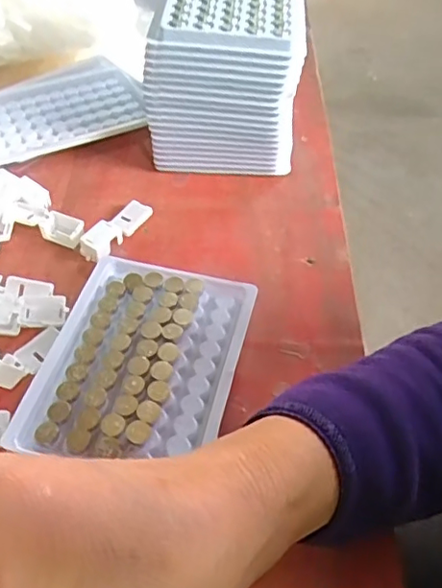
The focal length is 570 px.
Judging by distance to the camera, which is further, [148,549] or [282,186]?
[282,186]

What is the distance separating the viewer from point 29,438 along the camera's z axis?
273 millimetres

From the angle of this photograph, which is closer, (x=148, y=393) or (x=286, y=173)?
(x=148, y=393)

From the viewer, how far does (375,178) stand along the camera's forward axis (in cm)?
126.4

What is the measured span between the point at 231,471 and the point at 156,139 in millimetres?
277

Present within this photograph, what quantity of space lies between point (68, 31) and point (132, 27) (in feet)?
0.48

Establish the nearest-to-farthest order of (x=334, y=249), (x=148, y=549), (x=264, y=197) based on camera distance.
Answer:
(x=148, y=549), (x=334, y=249), (x=264, y=197)

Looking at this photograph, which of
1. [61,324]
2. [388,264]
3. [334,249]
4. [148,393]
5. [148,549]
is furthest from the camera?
[388,264]

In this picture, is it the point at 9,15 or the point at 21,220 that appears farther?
the point at 9,15

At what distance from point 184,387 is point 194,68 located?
195 millimetres

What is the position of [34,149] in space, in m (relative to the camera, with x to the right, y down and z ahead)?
(-0.132, -0.102, 0.400)

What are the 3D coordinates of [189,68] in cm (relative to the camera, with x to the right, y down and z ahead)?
(-1.9, -14.0, 35.2)

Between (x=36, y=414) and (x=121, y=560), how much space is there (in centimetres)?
16.3

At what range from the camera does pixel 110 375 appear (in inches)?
11.66

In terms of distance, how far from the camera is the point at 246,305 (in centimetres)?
33.3

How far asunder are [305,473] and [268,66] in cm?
25.1

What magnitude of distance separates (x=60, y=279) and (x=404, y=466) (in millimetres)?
222

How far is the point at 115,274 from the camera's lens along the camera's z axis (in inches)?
13.67

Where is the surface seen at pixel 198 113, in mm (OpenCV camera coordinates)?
(-15, -119, 376)

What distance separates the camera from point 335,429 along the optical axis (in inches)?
8.03

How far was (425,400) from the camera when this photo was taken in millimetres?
240

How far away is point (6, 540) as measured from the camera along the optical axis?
0.395 ft

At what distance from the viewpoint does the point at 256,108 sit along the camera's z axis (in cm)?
36.4
